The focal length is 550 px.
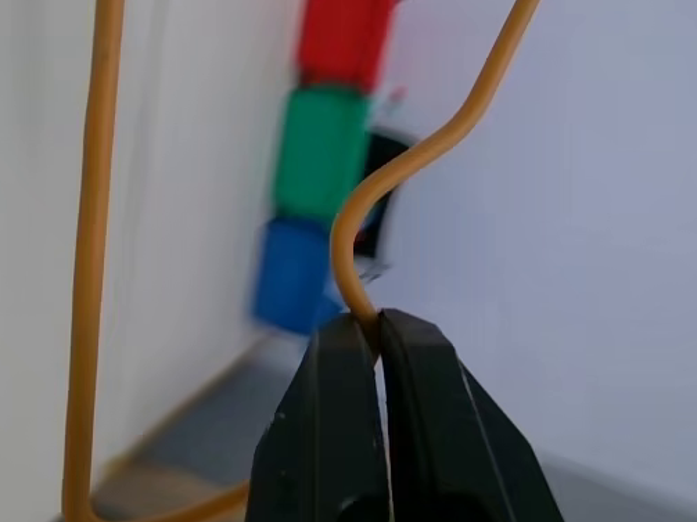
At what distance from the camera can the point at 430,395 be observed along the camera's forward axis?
0.069m

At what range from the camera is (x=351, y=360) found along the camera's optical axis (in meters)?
0.076

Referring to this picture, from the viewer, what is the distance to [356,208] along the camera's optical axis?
0.322 feet

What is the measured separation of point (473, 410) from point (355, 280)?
1.36 inches

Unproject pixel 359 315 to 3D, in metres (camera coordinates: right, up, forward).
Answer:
(0.002, -0.009, 0.091)

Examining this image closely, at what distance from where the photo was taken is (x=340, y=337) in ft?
0.270

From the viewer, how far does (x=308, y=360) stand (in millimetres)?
78

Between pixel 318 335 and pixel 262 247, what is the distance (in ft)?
1.476

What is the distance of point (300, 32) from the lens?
18.56 inches

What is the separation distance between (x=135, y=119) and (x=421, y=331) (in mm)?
233

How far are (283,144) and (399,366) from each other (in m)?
0.446

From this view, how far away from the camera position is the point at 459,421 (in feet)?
0.215

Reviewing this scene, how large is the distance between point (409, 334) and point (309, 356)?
1.5 centimetres

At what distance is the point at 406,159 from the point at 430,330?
3.4cm

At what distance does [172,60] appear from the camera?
0.286m

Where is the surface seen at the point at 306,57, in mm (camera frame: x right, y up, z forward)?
(-36, 175, 476)

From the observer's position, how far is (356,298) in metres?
0.093

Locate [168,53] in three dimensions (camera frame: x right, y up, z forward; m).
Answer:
(-0.093, 0.107, 0.280)
